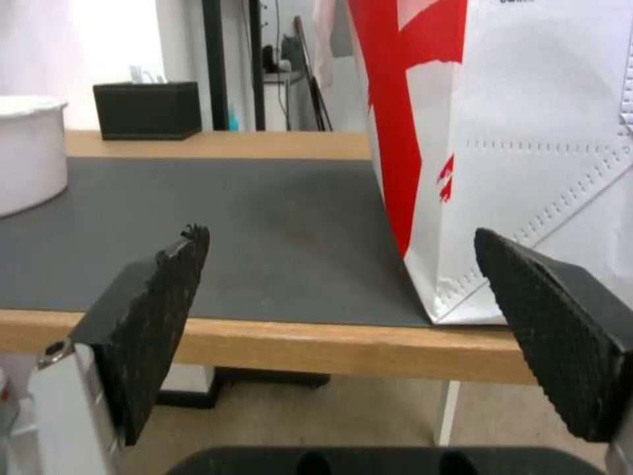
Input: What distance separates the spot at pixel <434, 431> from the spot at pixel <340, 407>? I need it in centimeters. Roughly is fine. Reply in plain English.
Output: About 32cm.
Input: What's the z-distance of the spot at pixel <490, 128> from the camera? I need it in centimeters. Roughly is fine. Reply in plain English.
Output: 21cm from the camera.
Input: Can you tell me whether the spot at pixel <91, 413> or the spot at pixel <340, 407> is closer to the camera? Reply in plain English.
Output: That would be the spot at pixel <91, 413>.
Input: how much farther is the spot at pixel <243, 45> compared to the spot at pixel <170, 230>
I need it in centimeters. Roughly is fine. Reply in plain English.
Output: The gap is 106cm.
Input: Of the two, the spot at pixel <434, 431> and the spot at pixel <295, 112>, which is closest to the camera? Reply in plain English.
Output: The spot at pixel <434, 431> is in front.
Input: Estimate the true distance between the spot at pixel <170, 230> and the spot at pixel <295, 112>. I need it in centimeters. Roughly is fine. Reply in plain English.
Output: approx 201cm
